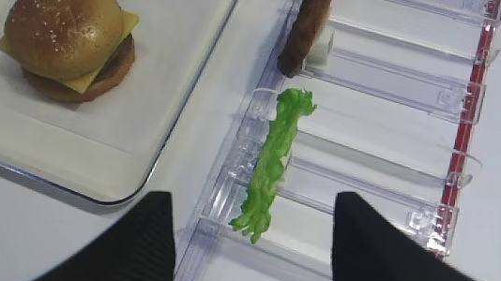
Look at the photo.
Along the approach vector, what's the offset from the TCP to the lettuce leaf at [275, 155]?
148 mm forward.
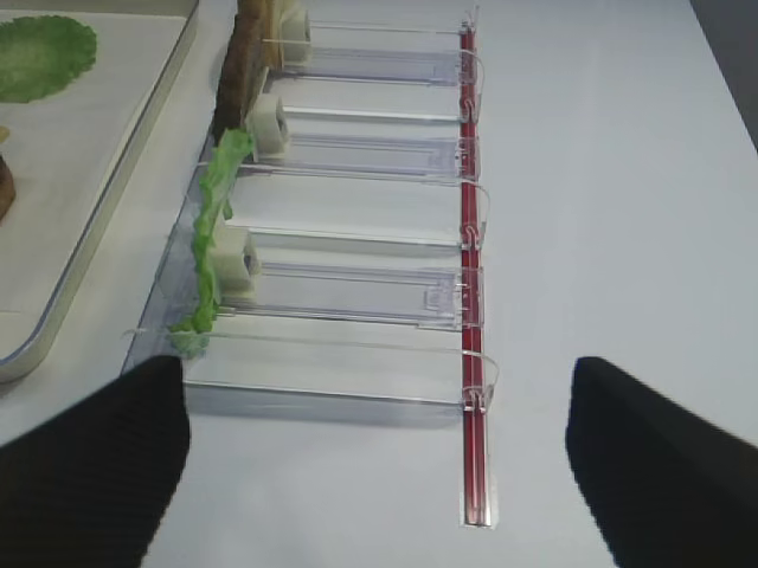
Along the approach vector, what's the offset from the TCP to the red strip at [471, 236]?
239 mm forward.
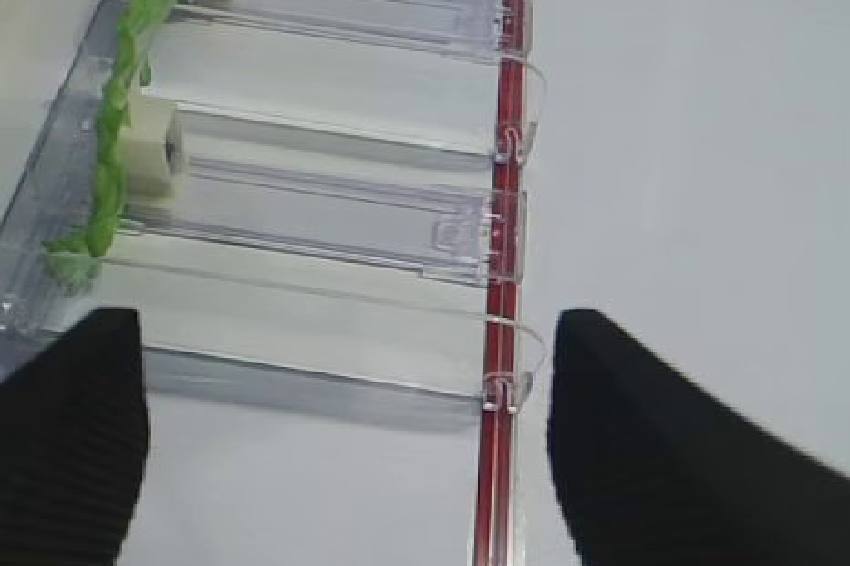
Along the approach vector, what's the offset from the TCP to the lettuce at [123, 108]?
124 mm forward.
